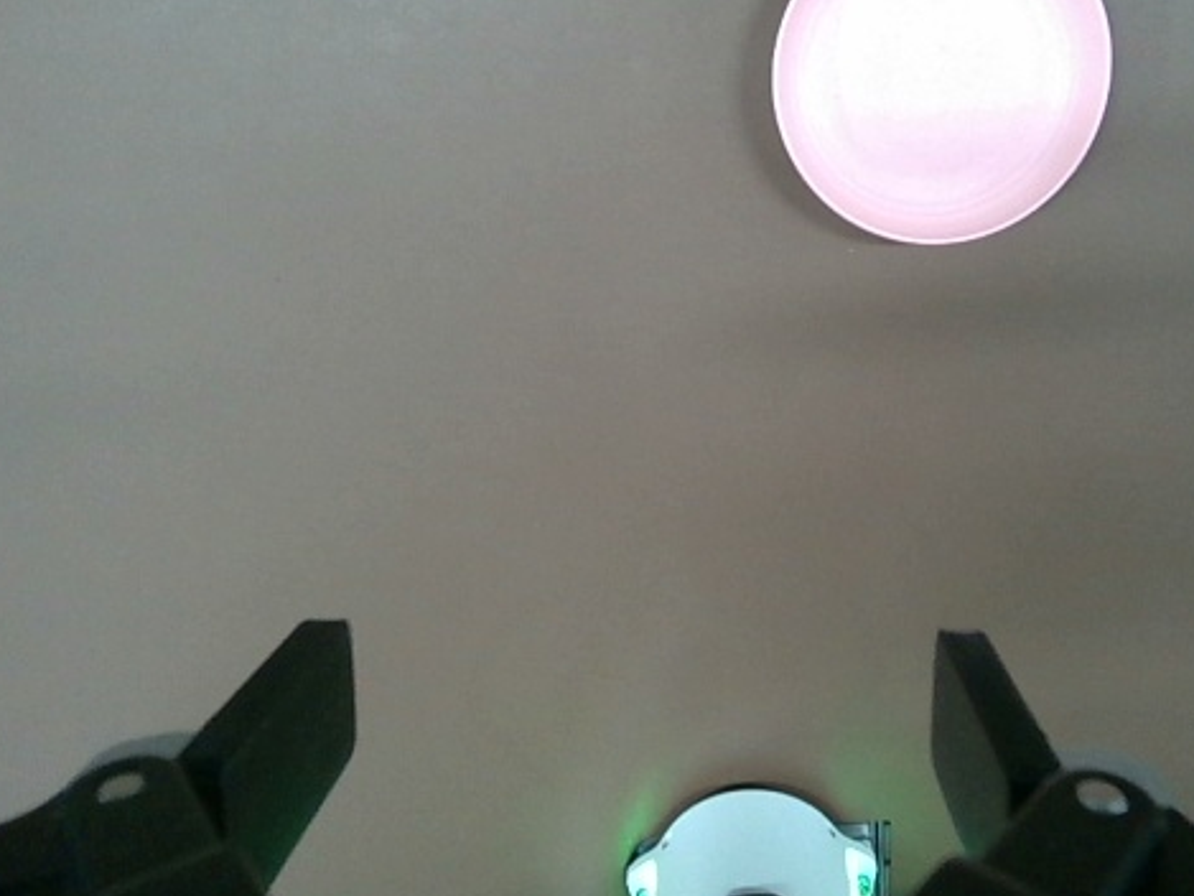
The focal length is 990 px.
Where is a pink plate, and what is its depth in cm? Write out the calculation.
Position in the image: (945, 47)
Opposite edges: (775, 70), (1108, 70)
Size in the image = 1108 - 775 = 333 px
Physical size ≈ 19.6 cm
Depth = focal length * physical size / size in the image = 990 * 19.6 / 333 = 58.3 cm
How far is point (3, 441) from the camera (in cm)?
66.1
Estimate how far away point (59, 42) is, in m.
0.593
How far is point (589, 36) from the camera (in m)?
0.595
